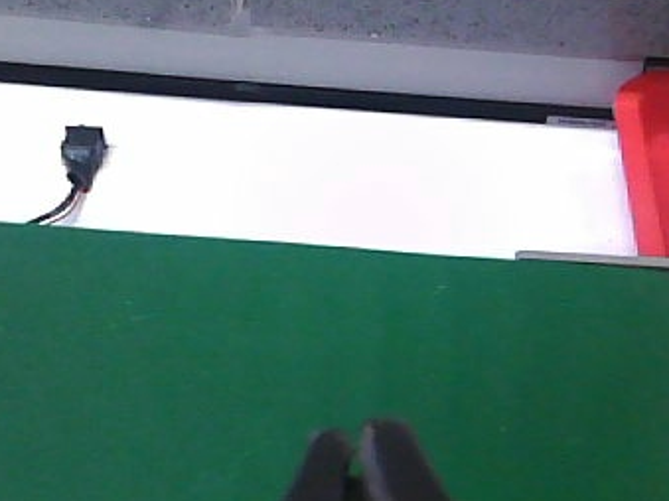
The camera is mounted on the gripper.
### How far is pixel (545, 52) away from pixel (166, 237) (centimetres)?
23.7

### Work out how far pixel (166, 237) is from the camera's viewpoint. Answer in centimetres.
40.1

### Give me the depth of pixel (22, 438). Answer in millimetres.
339

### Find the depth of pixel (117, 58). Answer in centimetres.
57.4

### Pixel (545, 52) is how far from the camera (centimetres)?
51.5

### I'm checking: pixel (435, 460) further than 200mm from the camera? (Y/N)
Y

